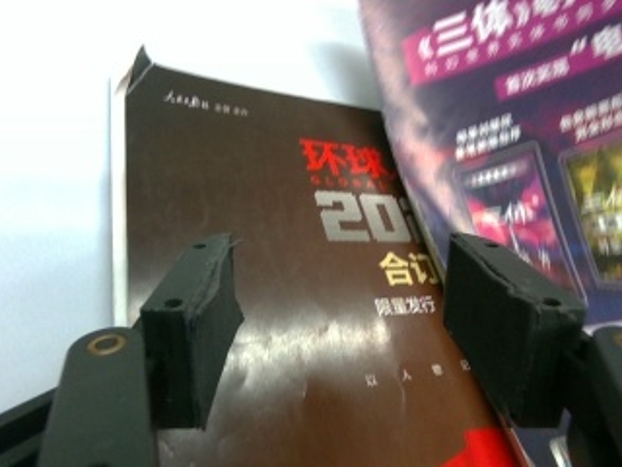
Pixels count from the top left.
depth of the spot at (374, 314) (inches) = 5.6
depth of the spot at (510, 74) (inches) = 6.9
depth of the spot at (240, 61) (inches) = 7.8
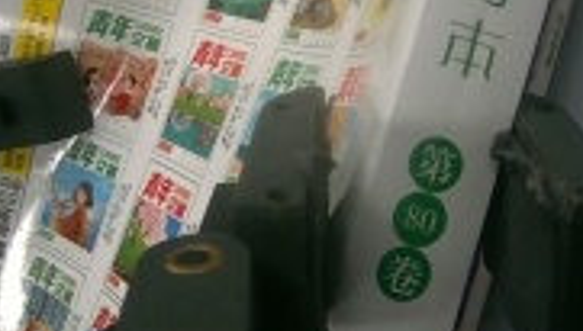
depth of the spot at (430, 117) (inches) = 3.5
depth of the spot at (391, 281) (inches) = 3.6
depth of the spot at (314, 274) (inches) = 3.1
